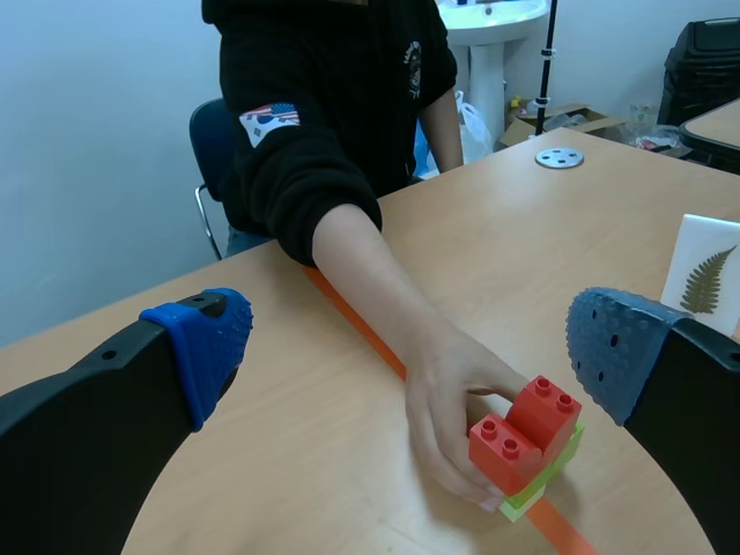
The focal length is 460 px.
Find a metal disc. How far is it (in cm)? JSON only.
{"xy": [559, 156], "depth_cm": 75.6}
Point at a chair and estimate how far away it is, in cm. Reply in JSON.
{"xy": [209, 140], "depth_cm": 88.0}
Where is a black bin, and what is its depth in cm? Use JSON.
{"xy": [702, 63], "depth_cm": 193.1}
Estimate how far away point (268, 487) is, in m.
0.350
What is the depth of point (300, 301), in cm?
53.0
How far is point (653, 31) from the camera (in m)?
2.113
